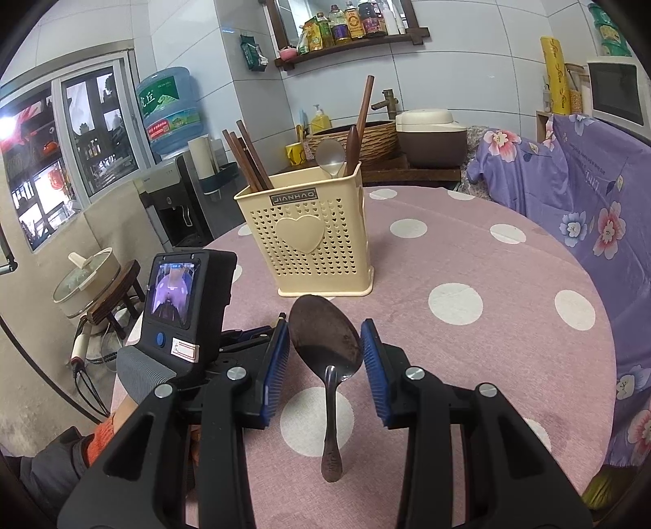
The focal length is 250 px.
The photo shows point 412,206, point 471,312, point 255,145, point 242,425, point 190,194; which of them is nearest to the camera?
point 242,425

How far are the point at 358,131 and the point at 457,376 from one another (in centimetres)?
27.8

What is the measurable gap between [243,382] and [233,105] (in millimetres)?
1116

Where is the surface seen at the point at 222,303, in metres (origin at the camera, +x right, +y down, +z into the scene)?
(-0.070, 0.028, 0.160)

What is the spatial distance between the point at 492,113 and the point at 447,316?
3.779 feet

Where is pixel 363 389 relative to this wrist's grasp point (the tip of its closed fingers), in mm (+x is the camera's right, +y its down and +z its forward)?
(35, 82, 82)

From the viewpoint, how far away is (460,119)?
911 millimetres

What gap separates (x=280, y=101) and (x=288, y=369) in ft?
4.22

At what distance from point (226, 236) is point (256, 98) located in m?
0.76

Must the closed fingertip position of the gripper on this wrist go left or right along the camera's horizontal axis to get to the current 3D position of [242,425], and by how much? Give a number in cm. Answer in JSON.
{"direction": "left", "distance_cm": 2.7}

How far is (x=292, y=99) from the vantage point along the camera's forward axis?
1.14 metres

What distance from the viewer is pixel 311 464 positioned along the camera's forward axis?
0.516 ft

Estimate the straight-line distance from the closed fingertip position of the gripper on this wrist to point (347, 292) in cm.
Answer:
19.5

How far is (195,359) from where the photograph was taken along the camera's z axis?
130 mm

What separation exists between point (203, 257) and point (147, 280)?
114.5cm

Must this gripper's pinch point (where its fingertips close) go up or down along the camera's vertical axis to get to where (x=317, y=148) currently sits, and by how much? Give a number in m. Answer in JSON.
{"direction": "up", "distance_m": 0.173}

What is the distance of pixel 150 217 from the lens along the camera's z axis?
0.99 meters

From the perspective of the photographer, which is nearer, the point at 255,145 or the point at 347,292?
the point at 347,292

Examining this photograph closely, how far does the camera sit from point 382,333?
0.856ft

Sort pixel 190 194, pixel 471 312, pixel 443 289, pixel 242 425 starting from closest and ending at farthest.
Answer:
pixel 242 425
pixel 471 312
pixel 443 289
pixel 190 194

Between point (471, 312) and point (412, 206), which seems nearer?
point (471, 312)

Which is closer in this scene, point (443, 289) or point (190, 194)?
point (443, 289)

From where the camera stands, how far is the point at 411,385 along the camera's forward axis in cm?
7.0

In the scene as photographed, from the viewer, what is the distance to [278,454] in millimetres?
169

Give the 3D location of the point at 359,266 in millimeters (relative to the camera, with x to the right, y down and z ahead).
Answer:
(41, 4, 296)

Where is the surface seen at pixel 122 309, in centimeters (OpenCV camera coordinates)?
(-61.2, 14.2, 56.3)

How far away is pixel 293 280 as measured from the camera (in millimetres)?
334
